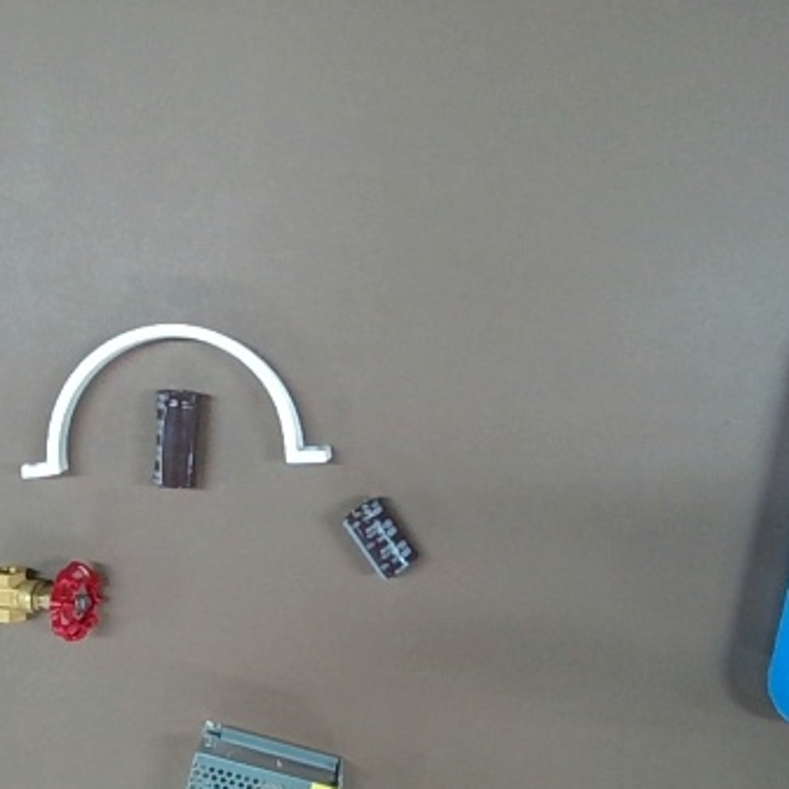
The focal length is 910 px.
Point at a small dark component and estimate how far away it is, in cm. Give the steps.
Position in the image: (369, 524)
Edges: (359, 504), (404, 571)
Size in the image = √((404 − 359)² + (571 − 504)²) = 81 px
Real size ≈ 5.1 cm
Depth = focal length × real size ÷ size in the image = 910 × 5.1 ÷ 81 = 57.3 cm
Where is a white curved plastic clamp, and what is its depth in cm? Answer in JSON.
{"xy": [297, 454], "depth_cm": 57.3}
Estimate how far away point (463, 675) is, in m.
0.617
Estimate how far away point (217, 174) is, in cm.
57.0
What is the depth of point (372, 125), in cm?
55.8
